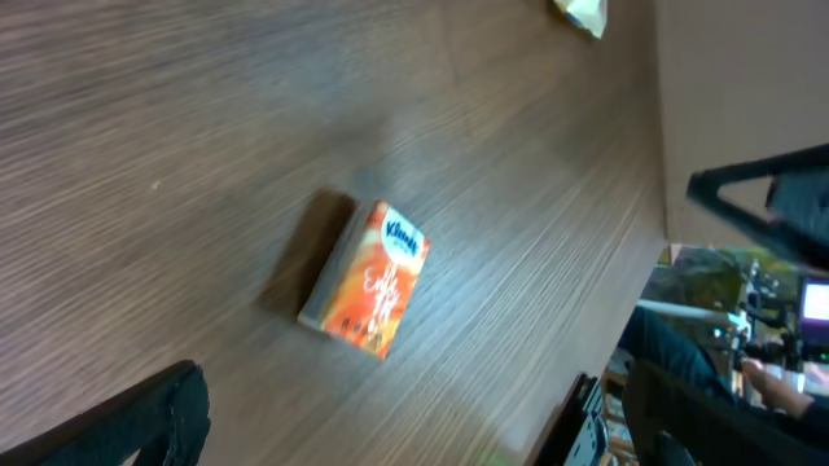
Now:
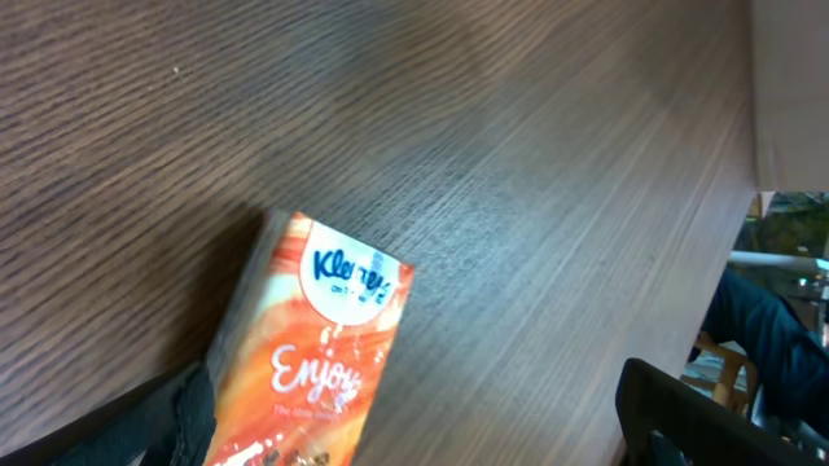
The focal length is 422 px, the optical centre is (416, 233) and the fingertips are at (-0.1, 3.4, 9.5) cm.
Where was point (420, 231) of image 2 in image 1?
[429, 227]
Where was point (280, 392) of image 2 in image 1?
[366, 291]
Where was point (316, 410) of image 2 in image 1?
[380, 306]
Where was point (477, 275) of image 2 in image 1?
[459, 262]
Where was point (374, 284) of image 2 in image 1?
[412, 245]
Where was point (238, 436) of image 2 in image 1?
[345, 311]
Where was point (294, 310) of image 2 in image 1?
[376, 249]
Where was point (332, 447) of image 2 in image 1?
[383, 330]
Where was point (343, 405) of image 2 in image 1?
[391, 309]
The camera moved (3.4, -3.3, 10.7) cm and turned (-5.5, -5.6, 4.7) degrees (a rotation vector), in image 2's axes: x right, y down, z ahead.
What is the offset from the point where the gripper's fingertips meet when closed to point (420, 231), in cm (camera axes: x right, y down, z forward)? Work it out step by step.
Match in image 1: (429, 227)
Lens distortion: small
With the camera's turn undone = (429, 227) rotated by (5.5, 5.6, -4.7) degrees = (469, 183)
Shift in x = 469 - 420 = 49 px
Pixels from centre = 469 - 416 = 53 px
Depth = (focal length · move right - pixels from centre · move ahead) / shift = (422 · 3.4 - 53 · 10.7) / 49 = (1434.8 - 567.1) / 49 = 867.7 / 49 = 17.7 cm
Right of the camera = (x - centre x) · depth / focal length = (420 - 416) · 17.7 / 422 = 0.2 cm
Down from the camera = (y - centre y) · depth / focal length = (231 - 233) · 17.7 / 422 = -0.1 cm
Offset = (right, down, depth) - fingertips = (0.2, -0.1, 17.7) - (-0.1, 3.4, 9.5) = (0.3, -3.5, 8.2) cm
Between the fingers? no
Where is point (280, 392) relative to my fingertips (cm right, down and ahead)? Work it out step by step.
Match in image 1: (366, 291)
Lens distortion: small
With the camera's turn undone = (366, 291) rotated by (5.5, 5.6, -4.7) degrees = (411, 252)
Shift in y = 252 - 392 = -140 px
Pixels from centre = 252 - 233 = 19 px
Depth = (focal length · move down - pixels from centre · move ahead) / shift = (422 · (-3.3) - 19 · 10.7) / (-140) = (-1392.6 - 203.3) / (-140) = -1595.9 / (-140) = 11.4 cm
Right of the camera = (x - centre x) · depth / focal length = (280 - 416) · 11.4 / 422 = -3.7 cm
Down from the camera = (y - centre y) · depth / focal length = (392 - 233) · 11.4 / 422 = 4.3 cm
Offset = (right, down, depth) - fingertips = (-3.7, 4.3, 11.4) - (-0.1, 3.4, 9.5) = (-3.6, 0.9, 1.9) cm
Between the fingers? maybe
